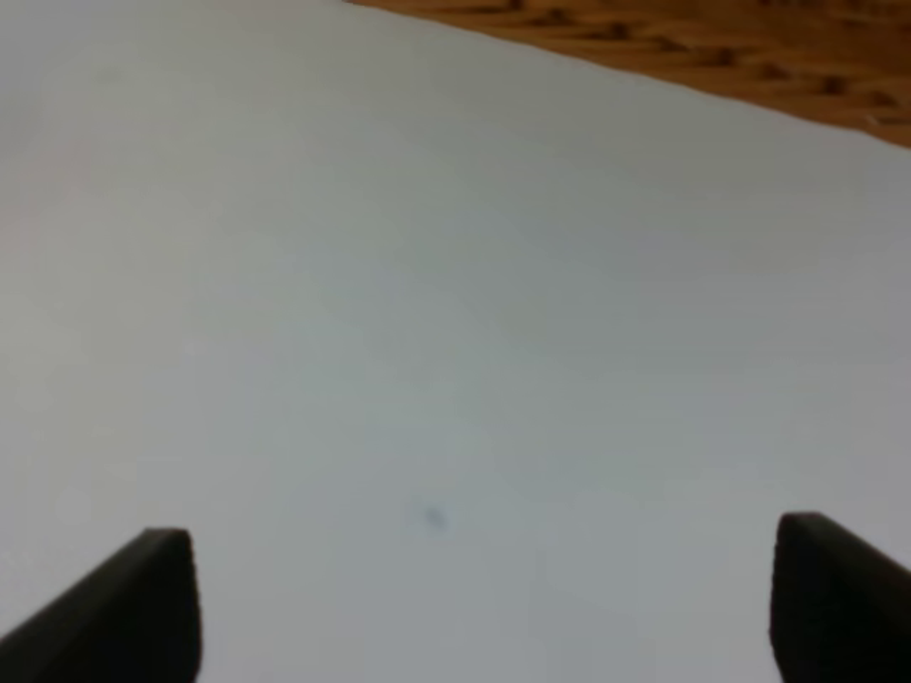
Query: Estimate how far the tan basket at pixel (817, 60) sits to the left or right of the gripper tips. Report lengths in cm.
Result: right 9.1 cm
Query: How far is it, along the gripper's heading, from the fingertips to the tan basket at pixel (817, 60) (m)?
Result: 0.138 m
